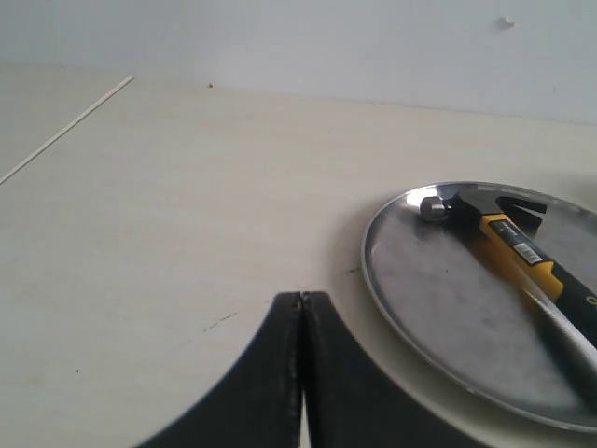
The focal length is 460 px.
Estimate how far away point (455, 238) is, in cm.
42.2
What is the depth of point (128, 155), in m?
0.517
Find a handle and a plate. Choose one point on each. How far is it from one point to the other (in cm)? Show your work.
Handle: pixel (571, 296), depth ~ 33.0 cm
Plate: pixel (461, 316), depth ~ 34.6 cm
Difference across the image ~ 7.5 cm
Depth difference = 34.6 - 33.0 = 1.6 cm
Straight-line distance = sqrt(difference across the image**2 + depth difference**2) = sqrt(7.5**2 + 1.6**2) = 7.7 cm
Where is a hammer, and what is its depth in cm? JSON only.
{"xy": [476, 209], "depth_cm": 42.3}
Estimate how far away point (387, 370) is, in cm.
30.6
